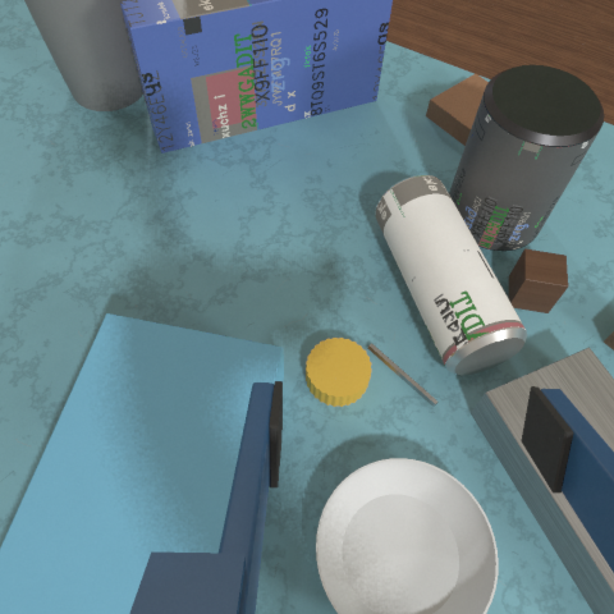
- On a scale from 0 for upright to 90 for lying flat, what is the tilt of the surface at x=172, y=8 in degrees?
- ~90 deg
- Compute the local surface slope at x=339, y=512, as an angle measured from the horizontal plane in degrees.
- ~49 deg
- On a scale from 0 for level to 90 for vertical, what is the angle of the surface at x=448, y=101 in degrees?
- ~1 deg
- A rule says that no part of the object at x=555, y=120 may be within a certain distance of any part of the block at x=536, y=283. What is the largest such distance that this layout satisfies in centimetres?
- ~2.1 centimetres
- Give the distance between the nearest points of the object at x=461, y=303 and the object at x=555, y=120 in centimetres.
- ~0.7 centimetres
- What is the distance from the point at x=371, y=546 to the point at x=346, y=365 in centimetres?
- ~10.5 centimetres
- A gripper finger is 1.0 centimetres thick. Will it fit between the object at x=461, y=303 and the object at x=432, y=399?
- Yes
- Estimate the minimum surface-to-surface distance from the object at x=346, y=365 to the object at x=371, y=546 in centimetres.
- ~4.5 centimetres
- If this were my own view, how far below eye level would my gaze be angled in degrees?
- ~59 deg
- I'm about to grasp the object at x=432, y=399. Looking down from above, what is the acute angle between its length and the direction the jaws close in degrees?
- ~45 deg
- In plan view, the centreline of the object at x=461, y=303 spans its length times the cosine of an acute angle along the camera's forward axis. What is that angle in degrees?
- ~19 deg
